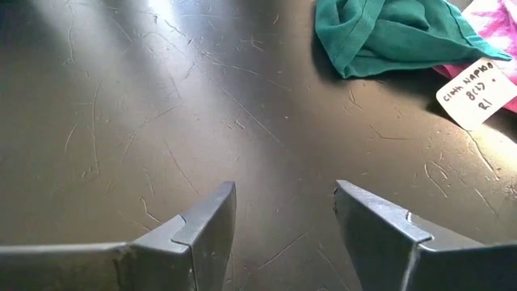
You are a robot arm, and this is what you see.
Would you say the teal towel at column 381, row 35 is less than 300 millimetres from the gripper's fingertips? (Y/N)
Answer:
Y.
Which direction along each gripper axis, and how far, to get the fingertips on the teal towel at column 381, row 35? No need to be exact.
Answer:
8 centimetres to the right; 6 centimetres up; 11 centimetres forward.
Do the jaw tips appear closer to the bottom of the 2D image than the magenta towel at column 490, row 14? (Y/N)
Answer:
Y.
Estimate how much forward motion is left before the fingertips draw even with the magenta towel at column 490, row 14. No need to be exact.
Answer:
15 centimetres.
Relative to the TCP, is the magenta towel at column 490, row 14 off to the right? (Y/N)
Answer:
Y.
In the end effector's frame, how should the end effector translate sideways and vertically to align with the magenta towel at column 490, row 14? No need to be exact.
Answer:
18 centimetres to the right; 8 centimetres up.
